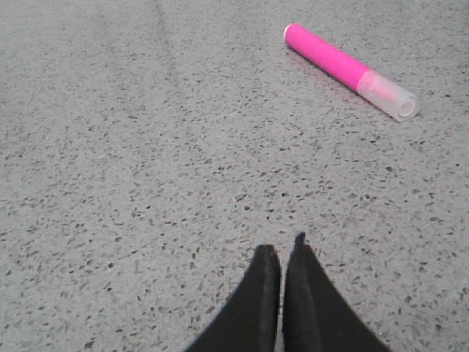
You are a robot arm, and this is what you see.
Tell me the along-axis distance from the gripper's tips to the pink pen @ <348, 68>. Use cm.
17.0 cm.

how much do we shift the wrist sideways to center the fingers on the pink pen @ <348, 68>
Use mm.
Right: 41 mm.

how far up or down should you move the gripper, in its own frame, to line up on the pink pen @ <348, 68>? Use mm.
Up: 20 mm.

